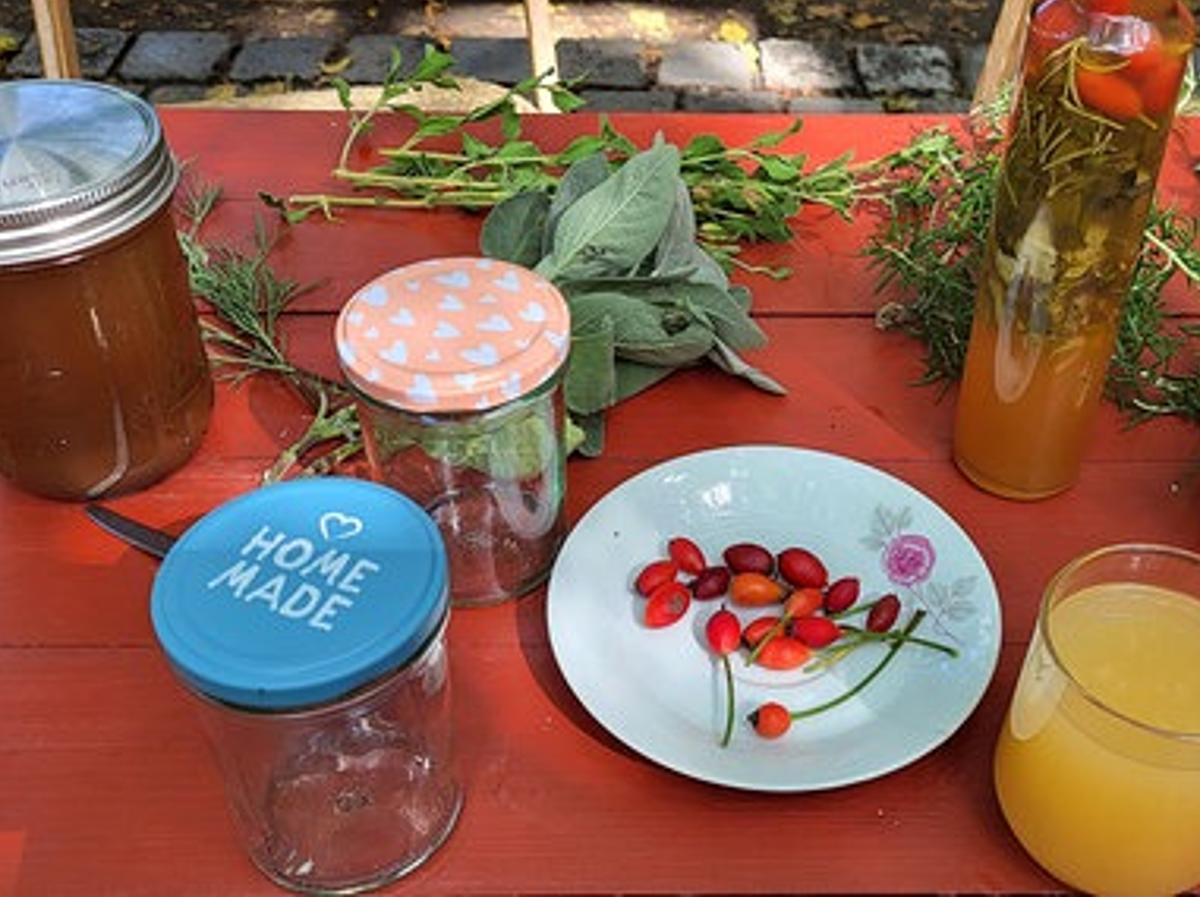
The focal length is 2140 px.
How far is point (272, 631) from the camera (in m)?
0.647
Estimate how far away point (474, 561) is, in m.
0.803
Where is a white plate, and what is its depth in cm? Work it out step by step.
Location: (773, 517)
Opposite edges: (549, 602), (996, 634)
Size in pixels = √((996 − 549)² + (634 − 602)²) = 448 px
Actual size ≈ 16.5 cm
Distance from the camera = focal length × actual size ÷ size in pixels = 2140 × 16.5 ÷ 448 = 78.8 cm
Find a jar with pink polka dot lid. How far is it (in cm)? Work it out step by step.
Location: (467, 410)
Opposite edges: (429, 262), (514, 596)
Size in pixels = √((514 − 429)² + (596 − 262)²) = 345 px
Actual size ≈ 12.3 cm
Distance from the camera = focal length × actual size ÷ size in pixels = 2140 × 12.3 ÷ 345 = 76.3 cm
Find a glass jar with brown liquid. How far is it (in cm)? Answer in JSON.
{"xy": [48, 278], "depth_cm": 75.0}
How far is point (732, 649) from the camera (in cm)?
77.1
